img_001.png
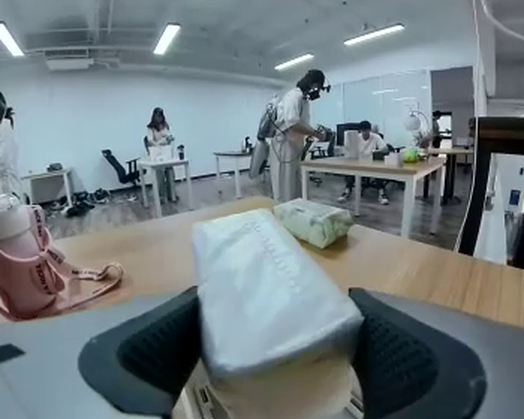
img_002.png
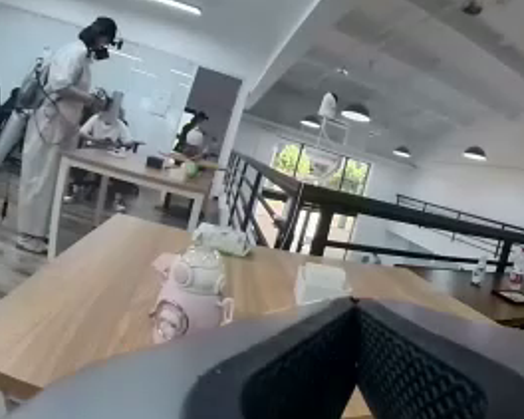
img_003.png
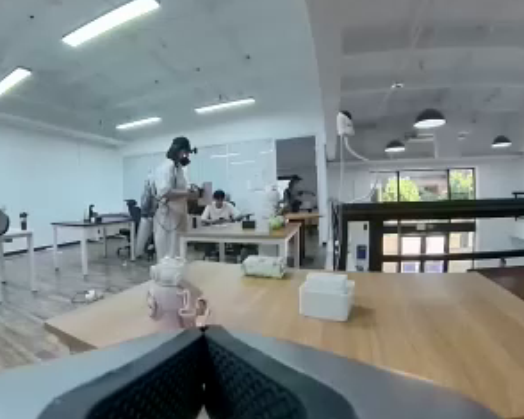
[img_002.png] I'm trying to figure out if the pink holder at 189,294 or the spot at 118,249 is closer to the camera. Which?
the pink holder at 189,294
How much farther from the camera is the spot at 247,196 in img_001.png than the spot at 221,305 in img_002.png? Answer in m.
3.45 m
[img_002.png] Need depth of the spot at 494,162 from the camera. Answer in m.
4.63 m
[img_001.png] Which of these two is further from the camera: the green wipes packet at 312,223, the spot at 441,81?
the spot at 441,81
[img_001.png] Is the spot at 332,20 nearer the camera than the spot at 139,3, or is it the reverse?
the spot at 139,3
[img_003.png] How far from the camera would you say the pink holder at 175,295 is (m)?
0.50 m
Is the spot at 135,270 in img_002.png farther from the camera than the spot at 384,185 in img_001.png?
no
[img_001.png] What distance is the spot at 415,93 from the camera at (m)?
3.58 m
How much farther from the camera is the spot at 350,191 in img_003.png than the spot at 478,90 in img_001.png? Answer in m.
3.48 m
